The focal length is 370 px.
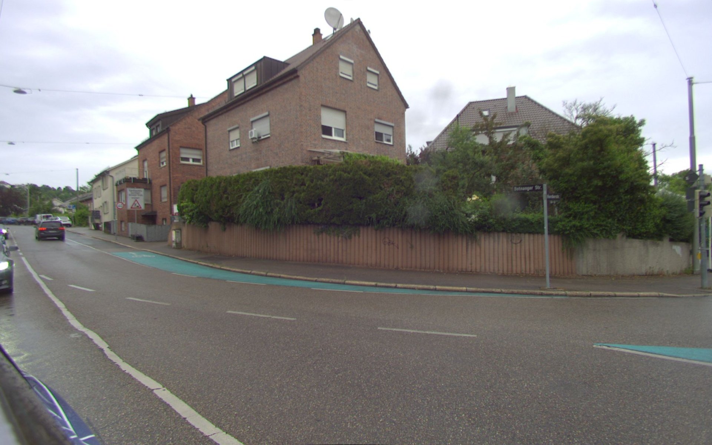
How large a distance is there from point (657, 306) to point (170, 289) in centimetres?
1172

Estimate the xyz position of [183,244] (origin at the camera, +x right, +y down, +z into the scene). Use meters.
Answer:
(-9.92, 1.37, 22.00)

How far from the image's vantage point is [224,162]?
23.4 metres

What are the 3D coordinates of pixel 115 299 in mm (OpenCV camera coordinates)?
(-5141, 1663, 8109)

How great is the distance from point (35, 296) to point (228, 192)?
9.34 metres

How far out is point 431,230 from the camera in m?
14.1

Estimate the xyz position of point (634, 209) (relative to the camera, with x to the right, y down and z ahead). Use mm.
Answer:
(11127, -453, 14495)

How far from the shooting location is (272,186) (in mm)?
15515

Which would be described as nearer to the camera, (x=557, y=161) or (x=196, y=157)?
(x=557, y=161)

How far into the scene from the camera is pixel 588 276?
46.7 feet

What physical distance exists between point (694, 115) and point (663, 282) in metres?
9.17

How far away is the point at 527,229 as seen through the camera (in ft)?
46.4

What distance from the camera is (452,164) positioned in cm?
1613

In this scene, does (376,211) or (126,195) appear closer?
(376,211)

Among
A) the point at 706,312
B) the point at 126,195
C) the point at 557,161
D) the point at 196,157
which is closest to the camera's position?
the point at 706,312

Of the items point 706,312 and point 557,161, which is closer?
point 706,312

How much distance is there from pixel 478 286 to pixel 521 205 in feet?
48.2

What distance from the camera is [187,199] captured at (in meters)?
19.7

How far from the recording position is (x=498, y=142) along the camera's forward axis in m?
27.7

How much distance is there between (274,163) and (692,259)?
20.5 m

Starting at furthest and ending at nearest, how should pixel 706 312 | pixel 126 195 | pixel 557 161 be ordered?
pixel 126 195
pixel 557 161
pixel 706 312

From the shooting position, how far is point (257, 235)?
1686 centimetres

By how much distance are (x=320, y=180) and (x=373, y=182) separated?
2222 millimetres
